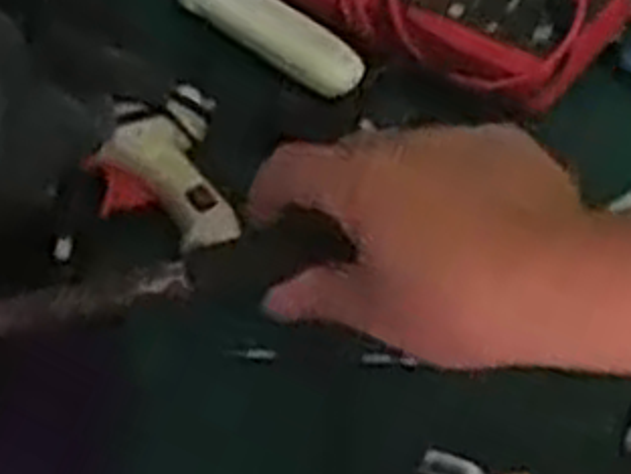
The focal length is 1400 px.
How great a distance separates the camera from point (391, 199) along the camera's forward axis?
0.455m

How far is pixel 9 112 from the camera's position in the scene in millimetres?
663

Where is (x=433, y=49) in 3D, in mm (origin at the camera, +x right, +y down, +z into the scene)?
(57, -89, 681)

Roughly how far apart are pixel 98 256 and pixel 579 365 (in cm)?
26.3

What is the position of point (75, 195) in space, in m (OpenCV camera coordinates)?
(-0.110, -0.019, 0.649)

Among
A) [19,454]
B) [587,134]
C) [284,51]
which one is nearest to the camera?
[19,454]

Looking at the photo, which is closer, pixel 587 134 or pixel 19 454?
pixel 19 454

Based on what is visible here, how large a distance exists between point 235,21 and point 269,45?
2.5 cm

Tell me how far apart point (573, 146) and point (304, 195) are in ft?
1.400

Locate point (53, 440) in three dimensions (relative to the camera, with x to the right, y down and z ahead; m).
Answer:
(-0.112, 0.087, 0.596)

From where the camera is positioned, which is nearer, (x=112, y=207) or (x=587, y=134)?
(x=112, y=207)

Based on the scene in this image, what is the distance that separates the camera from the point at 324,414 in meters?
0.595

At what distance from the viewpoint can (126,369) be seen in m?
0.599

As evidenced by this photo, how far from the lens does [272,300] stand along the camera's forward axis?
1.638 ft

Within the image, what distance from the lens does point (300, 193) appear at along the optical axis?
477 mm

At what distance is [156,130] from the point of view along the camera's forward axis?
66.7cm

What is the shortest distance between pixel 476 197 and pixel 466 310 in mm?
37

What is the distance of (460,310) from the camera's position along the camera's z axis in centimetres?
44.5

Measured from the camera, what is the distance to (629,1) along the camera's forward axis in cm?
70.2

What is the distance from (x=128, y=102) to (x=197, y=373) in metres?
0.148

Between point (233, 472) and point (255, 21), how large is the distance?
237mm

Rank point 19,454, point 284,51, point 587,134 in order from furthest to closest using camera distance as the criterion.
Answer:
point 587,134
point 284,51
point 19,454

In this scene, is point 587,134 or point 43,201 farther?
point 587,134
